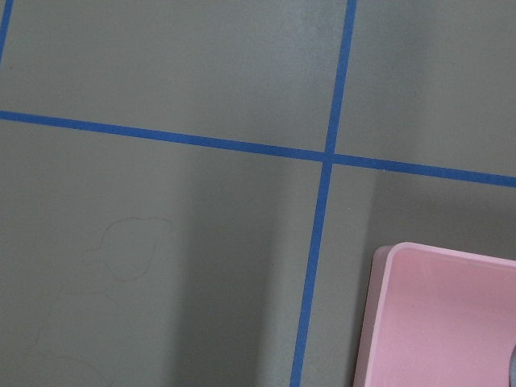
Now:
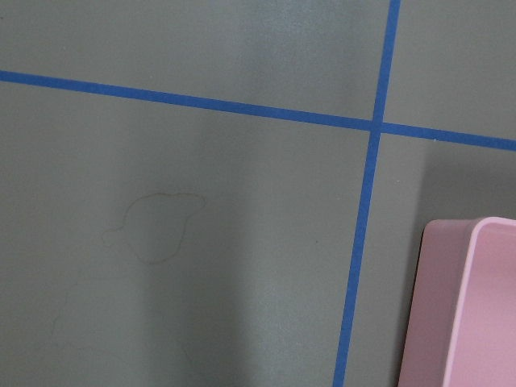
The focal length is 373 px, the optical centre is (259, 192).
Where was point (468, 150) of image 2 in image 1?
[416, 180]
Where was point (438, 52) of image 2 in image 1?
[386, 90]
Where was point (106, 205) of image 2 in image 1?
[87, 227]
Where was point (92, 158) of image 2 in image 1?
[77, 185]
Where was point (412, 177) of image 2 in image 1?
[362, 205]
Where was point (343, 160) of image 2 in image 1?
[297, 188]
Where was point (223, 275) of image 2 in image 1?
[187, 293]
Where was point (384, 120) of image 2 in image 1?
[335, 152]
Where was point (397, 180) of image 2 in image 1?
[348, 208]
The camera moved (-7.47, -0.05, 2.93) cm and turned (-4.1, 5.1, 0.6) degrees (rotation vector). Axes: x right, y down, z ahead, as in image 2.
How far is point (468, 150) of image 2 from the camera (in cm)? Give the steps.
In image 1: (416, 180)
Lens distortion: small
Without the rotation = (416, 180) rotated by (4.1, -5.1, -0.6) degrees = (379, 153)
Disparity in x = 379 − 468 = -89 px
Pixels from centre = 379 − 259 = 120 px
Depth = (focal length × move right − pixels from centre × move ahead) / disparity = (373 × (-7.47) − 120 × 2.93) / (-89) = (-2786.31 − 351.6) / (-89) = -3137.91 / (-89) = 35.3 cm
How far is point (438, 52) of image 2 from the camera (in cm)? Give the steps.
In image 1: (386, 90)
Lens distortion: small
Without the rotation = (386, 90) rotated by (4.1, -5.1, -0.6) degrees = (351, 63)
Disparity in x = 351 − 438 = -87 px
Pixels from centre = 351 − 259 = 92 px
Depth = (focal length × move right − pixels from centre × move ahead) / disparity = (373 × (-7.47) − 92 × 2.93) / (-87) = (-2786.31 − 269.56) / (-87) = -3055.87 / (-87) = 35.1 cm
